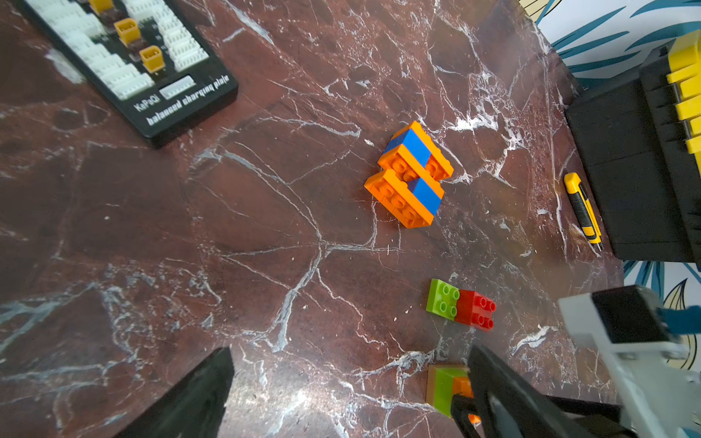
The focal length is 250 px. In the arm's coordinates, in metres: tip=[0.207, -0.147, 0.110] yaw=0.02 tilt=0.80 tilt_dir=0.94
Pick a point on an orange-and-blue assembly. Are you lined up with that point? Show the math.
Orange-and-blue assembly: pixel (412, 174)
Going straight down, the gripper lands at: (277, 308)
Error right in the image ≈ 0.117 m
Error up in the image ≈ 0.106 m
Image right, in the arm's axes = (cos(yaw), sin(yaw)) = (cos(0.02), sin(0.02)) = (1.000, 0.020)
Image up, in the arm's axes = (-sin(yaw), cos(yaw)) = (-0.020, 1.000)
Move = error right · image right + error up · image up = 0.117 · (1.000, 0.020) + 0.106 · (-0.020, 1.000) = (0.115, 0.108) m
New position = tip + move = (0.207, -0.147) + (0.115, 0.108) = (0.322, -0.039) m
Length of the move = √(0.115² + 0.108²) = 0.158 m
Lined up (within 0.02 m)? 0.158 ≥ 0.02, so no
